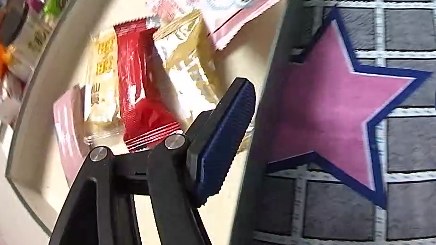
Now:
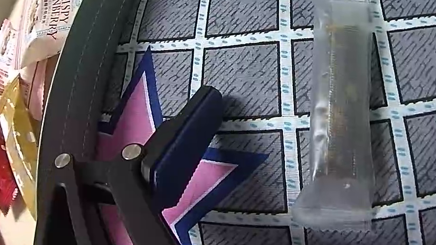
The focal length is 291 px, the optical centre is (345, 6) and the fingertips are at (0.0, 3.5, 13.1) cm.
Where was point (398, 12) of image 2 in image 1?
out of view
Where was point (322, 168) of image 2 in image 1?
out of view
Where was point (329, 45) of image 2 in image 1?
out of view
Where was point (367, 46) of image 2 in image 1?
out of view
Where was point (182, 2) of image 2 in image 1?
out of view
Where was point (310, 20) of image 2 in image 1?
out of view
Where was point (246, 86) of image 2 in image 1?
[415, 32]
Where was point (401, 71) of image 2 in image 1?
out of view
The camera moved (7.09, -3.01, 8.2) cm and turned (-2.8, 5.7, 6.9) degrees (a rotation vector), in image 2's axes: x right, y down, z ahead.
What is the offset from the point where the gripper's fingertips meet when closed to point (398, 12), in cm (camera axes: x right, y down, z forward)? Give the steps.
Match in image 1: out of view, so can't triangulate
Depth by eye ≈ 13.4 cm
Right of the camera = (x - centre x) * depth / focal length = (398 - 345) * 13.4 / 291 = 2.4 cm
Down from the camera = (y - centre y) * depth / focal length = (12 - 6) * 13.4 / 291 = 0.3 cm
From the fingertips = (right, down, depth) - fingertips = (2.4, 0.3, 13.4) - (0.0, 3.5, 13.1) = (2.4, -3.2, 0.3) cm
Between the fingers? no
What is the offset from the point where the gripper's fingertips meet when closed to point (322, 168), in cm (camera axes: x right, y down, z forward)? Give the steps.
Match in image 1: out of view, so can't triangulate
Depth by eye ≈ 9.2 cm
Right of the camera ≈ -0.8 cm
Down from the camera ≈ 5.8 cm
From the fingertips = (right, down, depth) - fingertips = (-0.8, 5.8, 9.2) - (0.0, 3.5, 13.1) = (-0.8, 2.3, -3.9) cm
Between the fingers? maybe
